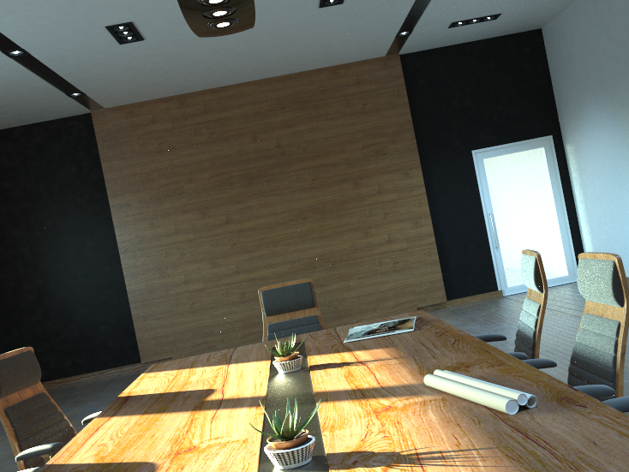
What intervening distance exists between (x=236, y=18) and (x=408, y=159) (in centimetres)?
731

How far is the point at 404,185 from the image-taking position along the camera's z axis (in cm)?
1084

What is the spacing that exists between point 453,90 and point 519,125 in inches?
42.8

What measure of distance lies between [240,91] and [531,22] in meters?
4.16

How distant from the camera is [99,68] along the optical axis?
28.3ft

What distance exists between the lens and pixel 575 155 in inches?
421

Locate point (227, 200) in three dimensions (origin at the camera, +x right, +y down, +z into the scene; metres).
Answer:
(-1.23, -0.51, 10.75)

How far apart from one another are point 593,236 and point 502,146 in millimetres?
1791

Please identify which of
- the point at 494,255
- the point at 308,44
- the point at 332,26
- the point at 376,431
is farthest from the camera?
the point at 494,255

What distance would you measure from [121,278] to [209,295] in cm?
128

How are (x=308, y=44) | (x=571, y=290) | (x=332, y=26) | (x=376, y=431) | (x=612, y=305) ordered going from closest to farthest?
(x=376, y=431), (x=612, y=305), (x=332, y=26), (x=308, y=44), (x=571, y=290)

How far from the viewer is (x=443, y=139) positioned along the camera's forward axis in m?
11.0

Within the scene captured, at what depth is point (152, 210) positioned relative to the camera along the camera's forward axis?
10706 mm

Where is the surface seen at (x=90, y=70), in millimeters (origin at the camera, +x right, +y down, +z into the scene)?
(-2525, -1863, 8602)

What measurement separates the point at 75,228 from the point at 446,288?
535cm

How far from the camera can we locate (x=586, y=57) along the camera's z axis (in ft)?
32.0

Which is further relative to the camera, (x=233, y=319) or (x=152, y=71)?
(x=233, y=319)

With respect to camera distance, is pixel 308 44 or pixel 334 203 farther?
pixel 334 203

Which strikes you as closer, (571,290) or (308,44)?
(308,44)

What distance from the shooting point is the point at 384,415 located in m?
2.46

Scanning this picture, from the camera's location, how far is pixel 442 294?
1085cm

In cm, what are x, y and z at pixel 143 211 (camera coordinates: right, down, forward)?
(-241, -35, 1070)

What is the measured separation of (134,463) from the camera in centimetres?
248
